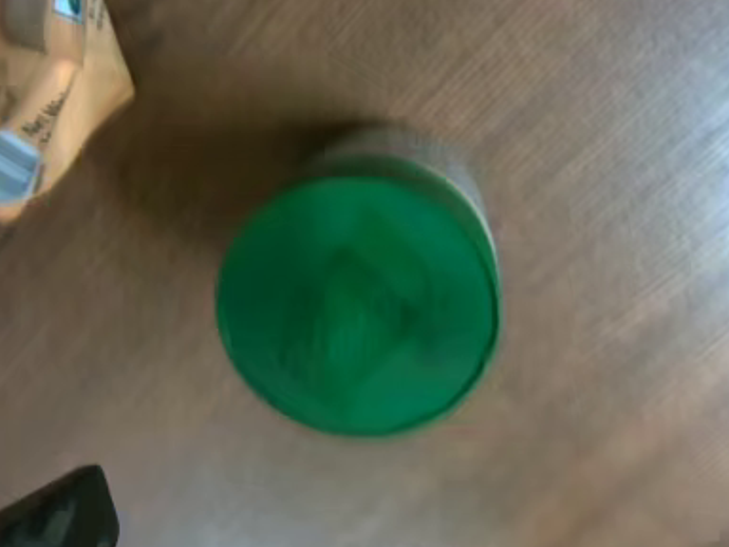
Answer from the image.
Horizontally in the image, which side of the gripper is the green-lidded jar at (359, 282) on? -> Left.
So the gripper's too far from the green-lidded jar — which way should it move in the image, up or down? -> Up.
